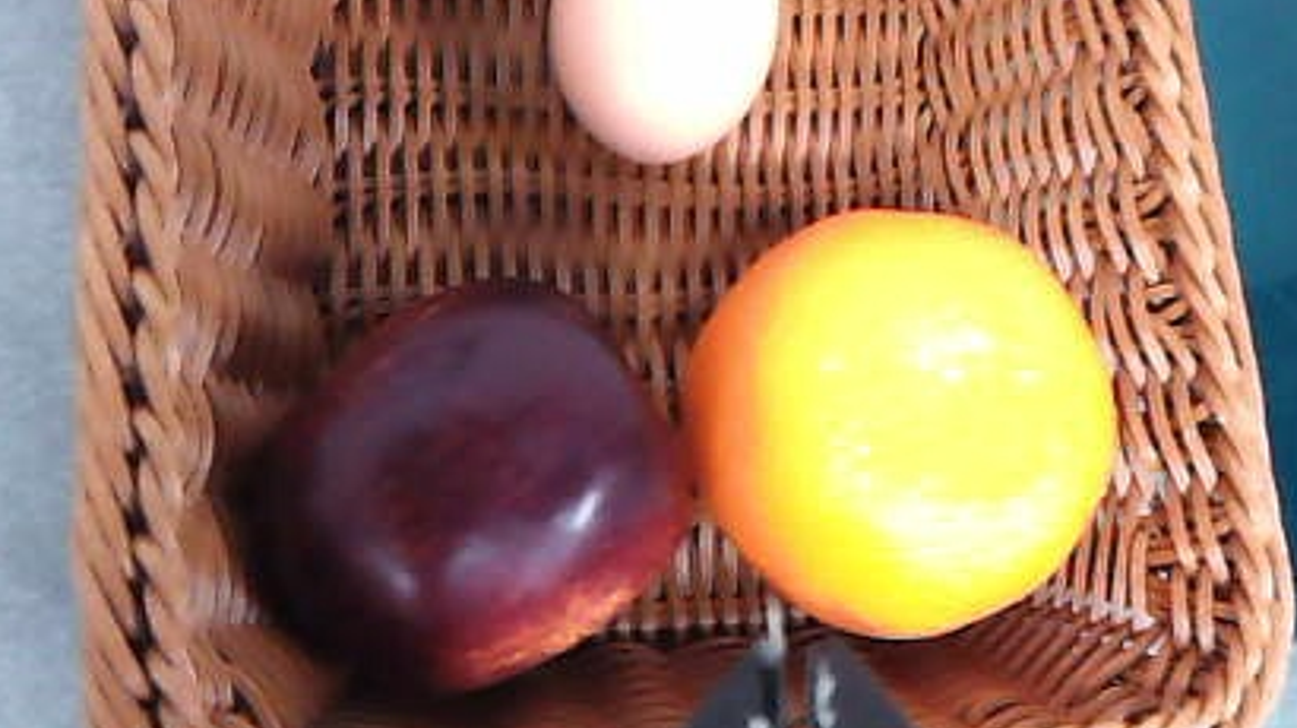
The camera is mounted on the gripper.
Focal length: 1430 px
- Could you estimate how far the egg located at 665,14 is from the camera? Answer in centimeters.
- roughly 26.5 centimeters
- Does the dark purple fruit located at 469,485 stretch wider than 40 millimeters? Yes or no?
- yes
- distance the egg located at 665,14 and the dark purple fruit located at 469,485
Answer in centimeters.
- roughly 10.0 centimeters
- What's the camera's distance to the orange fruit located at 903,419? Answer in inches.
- roughly 9.4 inches
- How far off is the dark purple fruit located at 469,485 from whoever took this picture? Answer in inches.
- roughly 8.4 inches
